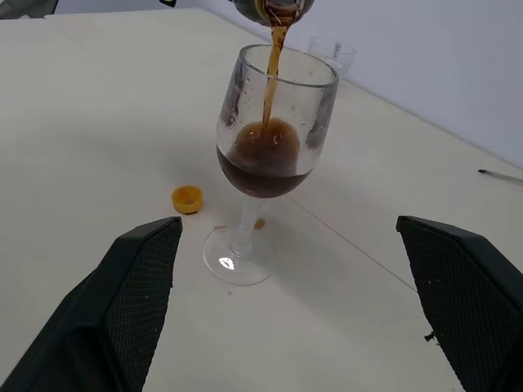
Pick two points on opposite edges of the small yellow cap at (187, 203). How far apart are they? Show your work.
Physical span: about 2.9 cm
Endpoints: (187, 185), (187, 214)
Span in pixels = 214 - 185 = 29 px
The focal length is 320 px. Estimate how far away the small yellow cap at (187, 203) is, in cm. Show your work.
Distance = focal length * physical span / span in pixels = 320 * 2.9 / 29 = 32.0 cm
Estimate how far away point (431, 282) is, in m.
0.08
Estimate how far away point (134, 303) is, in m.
0.07
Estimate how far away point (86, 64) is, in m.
0.49
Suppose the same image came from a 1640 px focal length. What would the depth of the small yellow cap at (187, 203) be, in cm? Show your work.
Distance = focal length * physical span / span in pixels = 1640 * 2.9 / 29 = 164.0 cm
